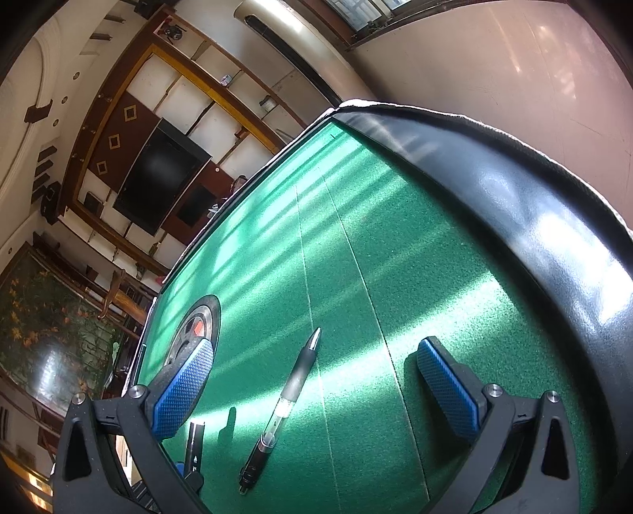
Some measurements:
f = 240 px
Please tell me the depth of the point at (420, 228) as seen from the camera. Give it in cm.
approximately 15.8 cm
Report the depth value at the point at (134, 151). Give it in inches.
approximately 71.7 in
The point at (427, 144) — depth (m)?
approximately 0.187 m
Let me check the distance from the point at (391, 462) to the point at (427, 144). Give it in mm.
approximately 241 mm
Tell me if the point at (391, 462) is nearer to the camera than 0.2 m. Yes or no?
yes
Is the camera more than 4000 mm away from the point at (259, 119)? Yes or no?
no
